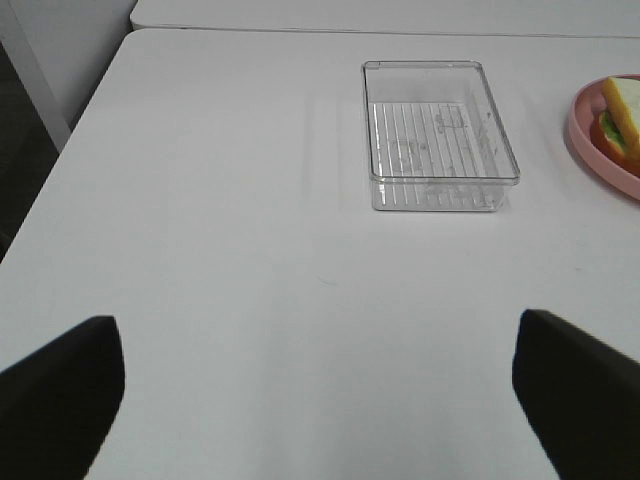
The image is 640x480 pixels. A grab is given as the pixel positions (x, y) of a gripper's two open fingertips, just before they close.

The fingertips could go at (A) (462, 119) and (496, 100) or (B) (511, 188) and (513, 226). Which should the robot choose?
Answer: A

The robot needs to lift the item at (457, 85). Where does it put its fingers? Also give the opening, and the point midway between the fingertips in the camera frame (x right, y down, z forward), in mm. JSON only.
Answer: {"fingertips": [[467, 141], [511, 139]], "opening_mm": 46, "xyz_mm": [178, -81, 515]}

